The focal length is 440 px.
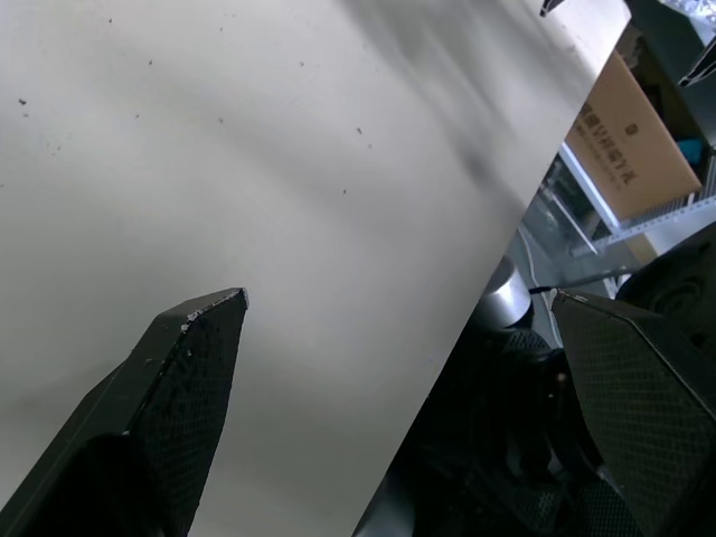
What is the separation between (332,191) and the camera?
0.174m

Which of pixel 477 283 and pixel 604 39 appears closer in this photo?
pixel 477 283

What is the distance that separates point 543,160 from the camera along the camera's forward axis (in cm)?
29.6

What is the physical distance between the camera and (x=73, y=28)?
13.1cm

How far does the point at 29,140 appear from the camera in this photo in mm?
114

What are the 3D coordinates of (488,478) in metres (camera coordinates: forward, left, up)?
(0.292, -0.085, -0.140)

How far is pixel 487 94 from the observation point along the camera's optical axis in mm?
276

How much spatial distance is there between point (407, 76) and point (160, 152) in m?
0.143

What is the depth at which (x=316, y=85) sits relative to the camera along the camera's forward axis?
186 millimetres

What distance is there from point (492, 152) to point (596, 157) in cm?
112.3

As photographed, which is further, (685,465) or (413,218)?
(413,218)

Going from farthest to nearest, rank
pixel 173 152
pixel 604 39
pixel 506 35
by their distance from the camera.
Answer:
pixel 604 39, pixel 506 35, pixel 173 152

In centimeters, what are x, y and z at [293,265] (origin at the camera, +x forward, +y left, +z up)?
(15.1, 2.3, 0.1)

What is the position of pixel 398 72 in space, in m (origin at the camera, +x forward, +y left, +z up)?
(0.226, -0.019, 0.100)

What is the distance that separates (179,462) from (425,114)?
20.4 cm

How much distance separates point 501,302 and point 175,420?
0.350 m

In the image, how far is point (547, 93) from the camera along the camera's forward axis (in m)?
0.336

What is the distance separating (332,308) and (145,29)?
0.112 m

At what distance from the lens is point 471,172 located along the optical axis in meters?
0.239

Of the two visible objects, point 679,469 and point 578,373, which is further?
point 578,373

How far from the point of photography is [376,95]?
0.686 ft

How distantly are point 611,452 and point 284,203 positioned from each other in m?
0.121

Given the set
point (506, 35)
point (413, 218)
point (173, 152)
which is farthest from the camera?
point (506, 35)
